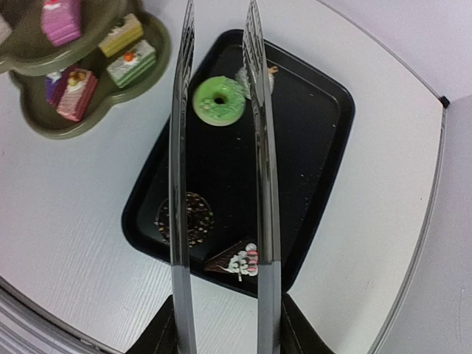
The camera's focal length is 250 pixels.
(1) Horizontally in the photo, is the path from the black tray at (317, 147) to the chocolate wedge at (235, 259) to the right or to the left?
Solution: Left.
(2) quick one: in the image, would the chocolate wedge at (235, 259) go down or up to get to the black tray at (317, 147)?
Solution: Up.
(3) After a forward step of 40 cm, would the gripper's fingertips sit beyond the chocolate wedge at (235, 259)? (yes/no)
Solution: Yes.
